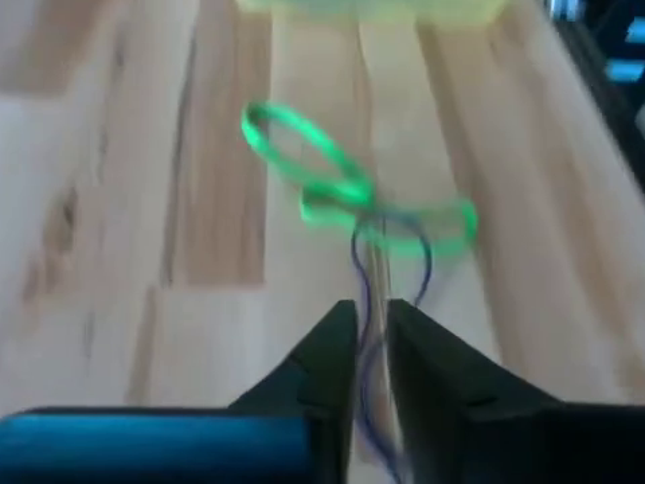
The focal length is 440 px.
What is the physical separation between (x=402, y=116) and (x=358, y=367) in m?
0.133

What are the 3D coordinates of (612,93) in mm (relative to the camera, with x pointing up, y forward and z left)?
(87, 247, -169)

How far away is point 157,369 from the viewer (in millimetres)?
150

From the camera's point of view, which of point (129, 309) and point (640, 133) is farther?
point (640, 133)

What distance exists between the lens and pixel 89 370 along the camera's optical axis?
14.9 cm

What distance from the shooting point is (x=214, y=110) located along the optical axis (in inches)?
8.54

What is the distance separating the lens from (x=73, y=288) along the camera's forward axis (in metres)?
0.164

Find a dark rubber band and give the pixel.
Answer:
(376, 291)

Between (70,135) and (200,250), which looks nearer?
(200,250)

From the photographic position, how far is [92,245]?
6.84 inches

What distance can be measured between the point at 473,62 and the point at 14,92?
9.58 inches

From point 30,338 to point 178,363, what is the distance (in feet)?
0.172

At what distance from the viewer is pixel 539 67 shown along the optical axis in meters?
0.255

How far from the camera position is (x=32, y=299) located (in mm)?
161

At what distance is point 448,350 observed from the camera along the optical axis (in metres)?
0.075

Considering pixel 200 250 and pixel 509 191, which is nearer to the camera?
pixel 200 250

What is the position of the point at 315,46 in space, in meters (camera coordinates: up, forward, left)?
(0.112, 0.249, 0.004)

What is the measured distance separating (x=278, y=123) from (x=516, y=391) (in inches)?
7.07
